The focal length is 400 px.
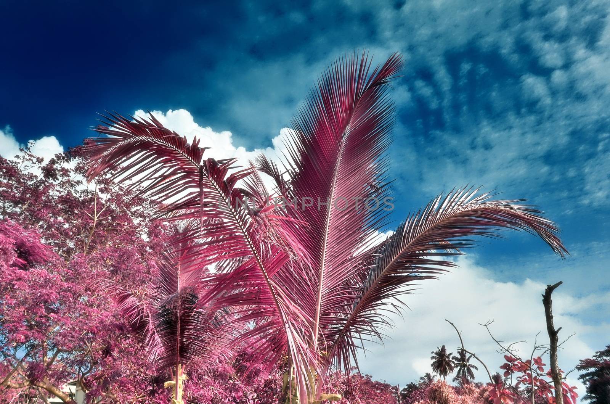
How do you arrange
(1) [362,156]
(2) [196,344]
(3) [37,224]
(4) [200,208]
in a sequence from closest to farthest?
1. (4) [200,208]
2. (1) [362,156]
3. (2) [196,344]
4. (3) [37,224]

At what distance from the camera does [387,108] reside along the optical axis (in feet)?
14.2

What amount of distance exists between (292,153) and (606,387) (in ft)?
67.6

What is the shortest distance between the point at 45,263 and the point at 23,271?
3.28 feet

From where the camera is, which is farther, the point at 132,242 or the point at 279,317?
the point at 132,242

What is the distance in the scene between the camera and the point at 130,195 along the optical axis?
40.1 ft

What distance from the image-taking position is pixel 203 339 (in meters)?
7.55

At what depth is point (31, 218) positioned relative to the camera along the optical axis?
11.1 metres

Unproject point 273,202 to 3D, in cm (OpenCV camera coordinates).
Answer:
(-26, 0, 336)

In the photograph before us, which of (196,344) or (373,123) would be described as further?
(196,344)

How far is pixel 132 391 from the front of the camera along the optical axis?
9180mm

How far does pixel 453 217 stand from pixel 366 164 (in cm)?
103

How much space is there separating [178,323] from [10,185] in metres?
7.64

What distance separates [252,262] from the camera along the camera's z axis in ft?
10.5

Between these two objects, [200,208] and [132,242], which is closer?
[200,208]

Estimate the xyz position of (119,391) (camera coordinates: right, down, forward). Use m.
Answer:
(-4.19, 4.29, 8.93)

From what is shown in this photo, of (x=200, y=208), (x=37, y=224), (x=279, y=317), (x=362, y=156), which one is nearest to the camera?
(x=200, y=208)

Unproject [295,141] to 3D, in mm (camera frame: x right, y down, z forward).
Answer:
(-107, -666, 4340)

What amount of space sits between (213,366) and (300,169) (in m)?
7.02

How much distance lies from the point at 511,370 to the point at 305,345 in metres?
3.00

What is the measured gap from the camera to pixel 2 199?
11.1m

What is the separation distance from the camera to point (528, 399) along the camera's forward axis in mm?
5191

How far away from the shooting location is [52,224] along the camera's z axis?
1102 cm
